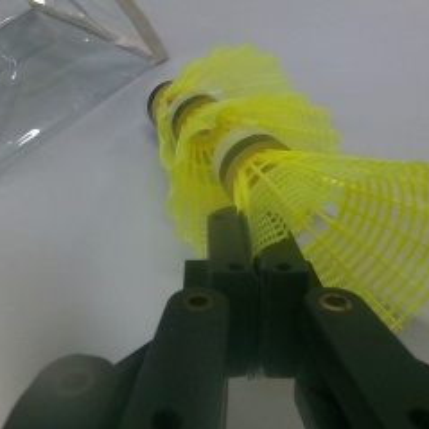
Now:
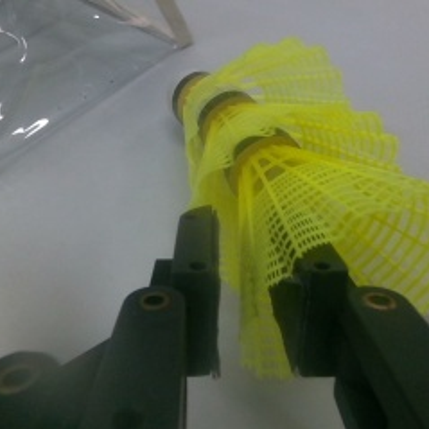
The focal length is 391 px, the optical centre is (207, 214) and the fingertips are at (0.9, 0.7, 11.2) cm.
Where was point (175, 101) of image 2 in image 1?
[149, 108]
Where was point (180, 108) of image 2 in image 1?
[154, 114]
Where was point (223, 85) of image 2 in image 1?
[190, 90]
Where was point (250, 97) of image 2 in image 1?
[213, 98]
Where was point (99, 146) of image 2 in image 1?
[83, 150]
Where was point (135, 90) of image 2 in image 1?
[117, 101]
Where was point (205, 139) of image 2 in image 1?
[178, 138]
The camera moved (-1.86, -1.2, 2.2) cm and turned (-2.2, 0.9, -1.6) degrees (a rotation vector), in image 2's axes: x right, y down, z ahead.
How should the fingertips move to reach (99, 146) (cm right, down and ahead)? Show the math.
In image 1: (83, 150)
Lens distortion: small
Corrected for the turn = (83, 150) rotated by (2.2, -0.9, 1.6) degrees = (77, 131)
Shift in x = 77 - 99 = -22 px
Pixels from centre = 77 - 207 = -130 px
Depth = (focal length · move right - pixels from centre · move ahead) / shift = (391 · (-1.86) - (-130) · 2.2) / (-22) = (-727.26 - (-286)) / (-22) = -441.26 / (-22) = 20.1 cm
Right of the camera = (x - centre x) · depth / focal length = (99 - 207) · 20.1 / 391 = -5.6 cm
Down from the camera = (y - centre y) · depth / focal length = (146 - 214) · 20.1 / 391 = -3.5 cm
From the fingertips = (right, down, depth) - fingertips = (-5.6, -3.5, 20.1) - (0.9, 0.7, 11.2) = (-6.5, -4.2, 8.9) cm
Would closing now pinch that exact spot? no
